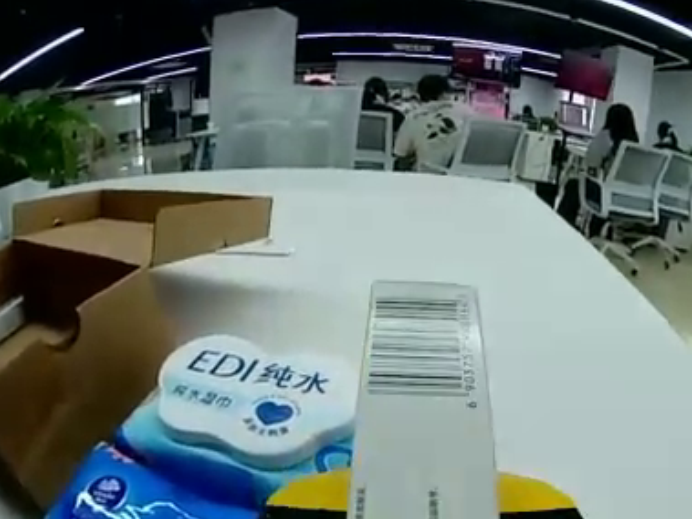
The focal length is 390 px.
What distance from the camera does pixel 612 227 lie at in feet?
8.334

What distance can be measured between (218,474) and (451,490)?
108 mm

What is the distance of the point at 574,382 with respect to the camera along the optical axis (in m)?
0.251

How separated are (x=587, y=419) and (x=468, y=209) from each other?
1.735 feet

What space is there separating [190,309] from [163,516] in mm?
273

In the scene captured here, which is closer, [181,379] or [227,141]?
[181,379]

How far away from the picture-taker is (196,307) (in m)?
0.367

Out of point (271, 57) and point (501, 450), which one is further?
point (271, 57)

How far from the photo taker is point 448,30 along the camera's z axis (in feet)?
15.194

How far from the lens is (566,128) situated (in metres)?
2.819

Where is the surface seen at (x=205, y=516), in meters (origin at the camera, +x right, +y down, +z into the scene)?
(-0.055, 0.090, 0.110)

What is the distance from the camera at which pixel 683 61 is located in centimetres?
332.3

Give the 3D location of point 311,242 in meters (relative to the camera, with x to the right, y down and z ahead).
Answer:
(-0.047, -0.024, 0.525)

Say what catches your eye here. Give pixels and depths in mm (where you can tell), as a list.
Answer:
- potted plant (30,147)
- long white barcoded box (422,476): 62 mm
- white flip cap (252,399): 159 mm

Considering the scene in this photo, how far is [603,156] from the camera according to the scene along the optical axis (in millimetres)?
2183

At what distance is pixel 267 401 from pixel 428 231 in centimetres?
45.2

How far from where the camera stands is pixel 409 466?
0.064 meters

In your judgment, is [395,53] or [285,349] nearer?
[285,349]
